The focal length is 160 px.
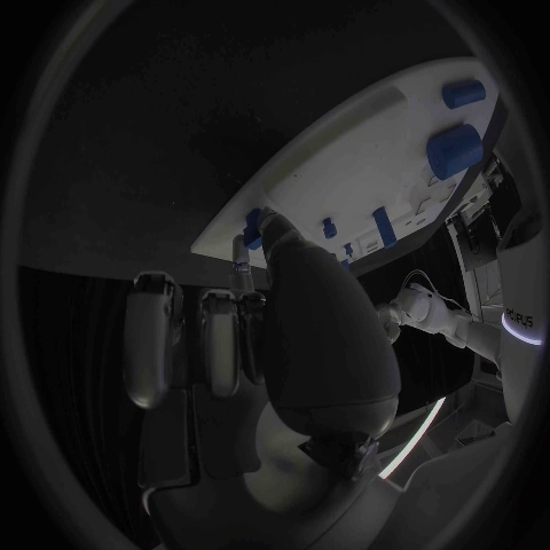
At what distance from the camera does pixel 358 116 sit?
66 millimetres

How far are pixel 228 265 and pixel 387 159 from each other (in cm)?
23.2

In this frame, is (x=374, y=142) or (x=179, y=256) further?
(x=179, y=256)

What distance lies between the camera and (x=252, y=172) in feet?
0.363

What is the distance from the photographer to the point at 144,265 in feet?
0.561

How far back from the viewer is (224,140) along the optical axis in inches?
3.25

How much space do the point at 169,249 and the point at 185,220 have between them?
53 millimetres

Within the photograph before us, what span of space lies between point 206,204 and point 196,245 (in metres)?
0.053

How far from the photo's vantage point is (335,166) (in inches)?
3.63

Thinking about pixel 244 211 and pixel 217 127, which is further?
pixel 244 211

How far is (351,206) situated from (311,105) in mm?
92

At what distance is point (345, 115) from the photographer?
0.070 meters

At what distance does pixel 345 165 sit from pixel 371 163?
2.5cm

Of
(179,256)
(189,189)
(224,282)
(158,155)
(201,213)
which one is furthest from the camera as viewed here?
(224,282)

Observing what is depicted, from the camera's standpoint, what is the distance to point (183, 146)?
7.6 cm

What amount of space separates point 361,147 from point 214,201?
12.1 cm

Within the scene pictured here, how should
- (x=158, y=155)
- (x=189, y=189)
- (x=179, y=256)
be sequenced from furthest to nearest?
(x=179, y=256) → (x=189, y=189) → (x=158, y=155)

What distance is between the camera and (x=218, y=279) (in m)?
0.280

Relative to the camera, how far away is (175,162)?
83 mm

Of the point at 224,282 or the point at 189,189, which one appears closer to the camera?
the point at 189,189

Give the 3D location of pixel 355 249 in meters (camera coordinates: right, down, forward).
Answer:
(0.183, -0.045, 0.303)

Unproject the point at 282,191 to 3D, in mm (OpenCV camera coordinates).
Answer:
(8, -49, 106)

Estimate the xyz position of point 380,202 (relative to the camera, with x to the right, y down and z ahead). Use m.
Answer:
(0.123, -0.066, 0.140)
